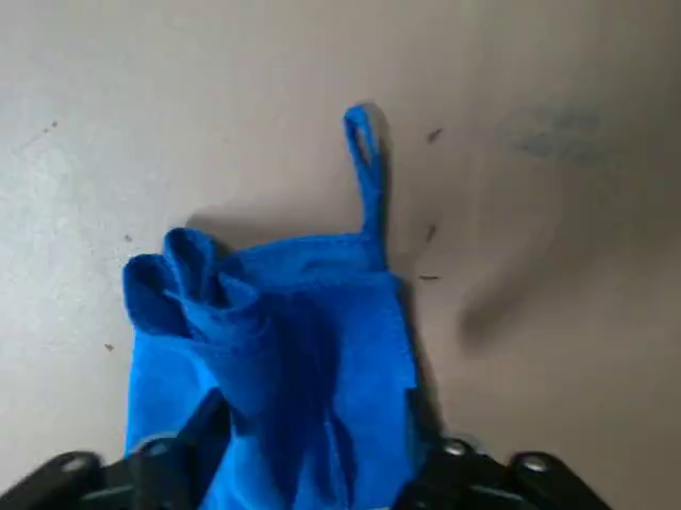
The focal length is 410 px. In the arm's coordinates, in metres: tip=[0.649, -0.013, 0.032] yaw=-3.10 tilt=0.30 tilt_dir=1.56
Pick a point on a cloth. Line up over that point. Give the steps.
Cloth: pixel (277, 340)
Where the gripper would land: (322, 369)
Error right in the image: about -0.016 m
Error up in the image: about 0.020 m
Image right, in the arm's axes = (cos(yaw), sin(yaw)) = (cos(-3.10), sin(-3.10)) = (-0.999, -0.042)
Image up, in the arm's axes = (-sin(yaw), cos(yaw)) = (0.042, -0.999)
Move = error right * image right + error up * image up = -0.016 * (-0.999, -0.042) + 0.020 * (0.042, -0.999) = (0.017, -0.019) m
New position = tip + move = (0.649, -0.013) + (0.017, -0.019) = (0.666, -0.032) m
Distance to move = sqrt(0.017^2 + (-0.019)^2) = 0.025 m
Lined up before moving (within 0.02 m)? 0.025 >= 0.02, so no
